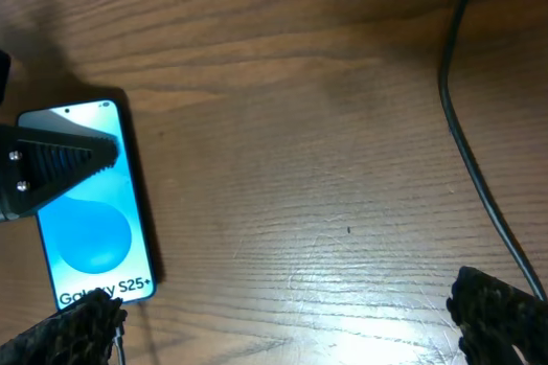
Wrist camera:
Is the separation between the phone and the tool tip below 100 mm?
Nope.
